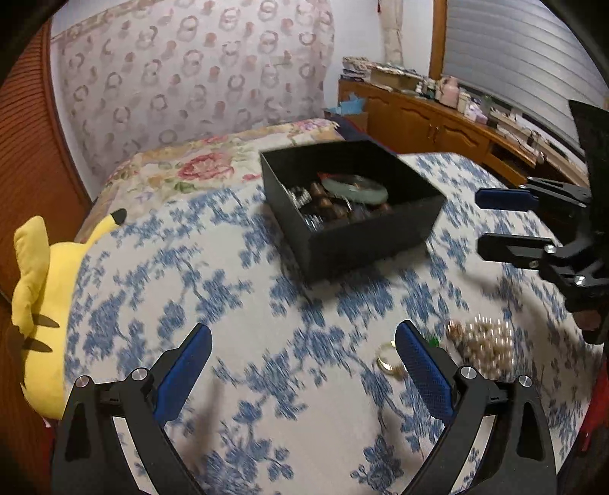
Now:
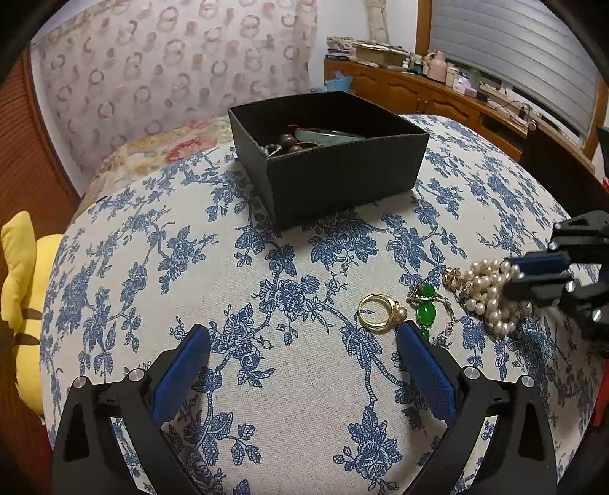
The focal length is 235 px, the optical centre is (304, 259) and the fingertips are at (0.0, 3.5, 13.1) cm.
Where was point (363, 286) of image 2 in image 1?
[380, 337]
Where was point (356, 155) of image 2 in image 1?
[384, 224]
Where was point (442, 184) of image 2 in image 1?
[453, 236]
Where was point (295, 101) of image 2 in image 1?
[324, 149]
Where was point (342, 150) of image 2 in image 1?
[373, 222]
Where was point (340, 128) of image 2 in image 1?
[362, 173]
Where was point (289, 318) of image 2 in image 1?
[319, 363]
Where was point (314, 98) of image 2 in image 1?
[342, 147]
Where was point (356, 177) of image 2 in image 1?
[380, 240]
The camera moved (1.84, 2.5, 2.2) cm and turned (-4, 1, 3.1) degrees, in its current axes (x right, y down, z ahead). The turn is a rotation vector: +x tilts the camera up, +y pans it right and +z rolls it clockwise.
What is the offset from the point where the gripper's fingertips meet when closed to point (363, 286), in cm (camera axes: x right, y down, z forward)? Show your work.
In image 1: (380, 337)
Lens distortion: too large to triangulate
Depth: about 13.1 cm
Right of the camera = (x - centre x) * depth / focal length = (363 - 304) * 13.1 / 235 = 3.3 cm
Down from the camera = (y - centre y) * depth / focal length = (286 - 259) * 13.1 / 235 = 1.5 cm
From the fingertips = (right, down, depth) - fingertips = (3.3, 1.5, 13.1) - (0.0, 3.5, 13.1) = (3.3, -2.0, 0.0) cm
Between the fingers? no
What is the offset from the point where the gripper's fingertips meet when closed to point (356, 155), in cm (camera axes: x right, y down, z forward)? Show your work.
In image 1: (384, 224)
Lens distortion: too large to triangulate
Depth: about 13.1 cm
Right of the camera: about 3.2 cm
Down from the camera: about -6.3 cm
From the fingertips = (right, down, depth) - fingertips = (3.2, -6.3, 13.1) - (0.0, 3.5, 13.1) = (3.2, -9.8, 0.0) cm
Between the fingers? no
